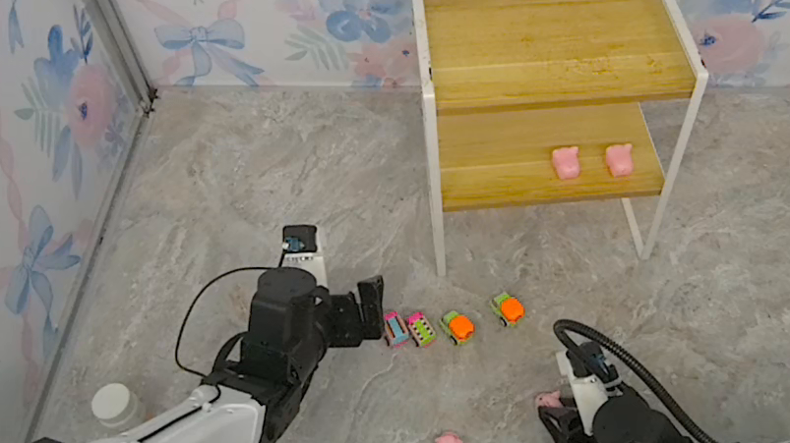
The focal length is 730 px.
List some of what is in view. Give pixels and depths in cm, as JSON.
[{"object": "pink green toy car", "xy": [423, 333], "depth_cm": 92.4}, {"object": "green orange mixer toy truck", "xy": [456, 325], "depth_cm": 93.1}, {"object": "wooden two-tier shelf white frame", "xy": [535, 87], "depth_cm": 77.3}, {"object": "green orange toy truck", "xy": [510, 309], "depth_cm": 94.6}]
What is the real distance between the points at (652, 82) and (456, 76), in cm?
20.6
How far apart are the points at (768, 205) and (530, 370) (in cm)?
44.6
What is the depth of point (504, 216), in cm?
107.4
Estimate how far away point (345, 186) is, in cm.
110.7
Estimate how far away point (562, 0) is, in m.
0.86
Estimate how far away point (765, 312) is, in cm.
97.3
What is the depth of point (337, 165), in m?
1.13
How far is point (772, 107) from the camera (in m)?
1.20
